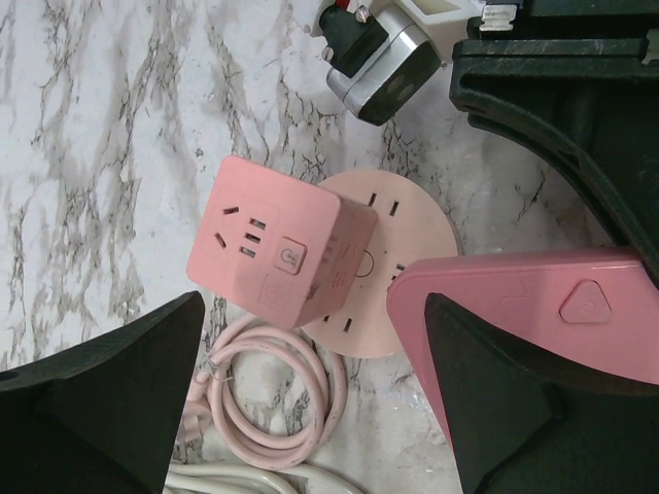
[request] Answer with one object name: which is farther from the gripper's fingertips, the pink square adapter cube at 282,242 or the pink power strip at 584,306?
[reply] the pink power strip
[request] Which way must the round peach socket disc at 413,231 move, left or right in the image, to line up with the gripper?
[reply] left
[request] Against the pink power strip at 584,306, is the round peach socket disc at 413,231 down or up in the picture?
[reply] up
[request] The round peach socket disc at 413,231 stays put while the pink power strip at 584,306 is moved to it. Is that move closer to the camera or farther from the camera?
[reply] farther
